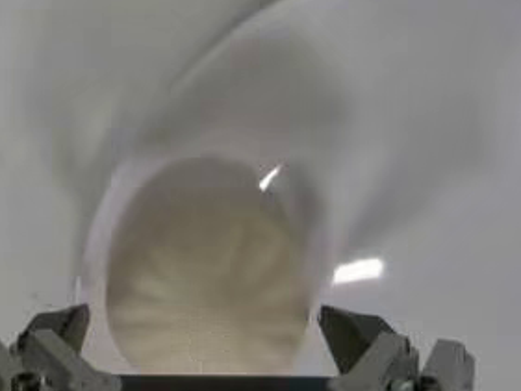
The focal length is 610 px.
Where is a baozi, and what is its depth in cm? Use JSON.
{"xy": [208, 286], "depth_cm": 21.2}
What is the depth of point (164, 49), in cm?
26.5
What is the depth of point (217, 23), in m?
0.26
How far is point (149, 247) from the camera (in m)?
0.22
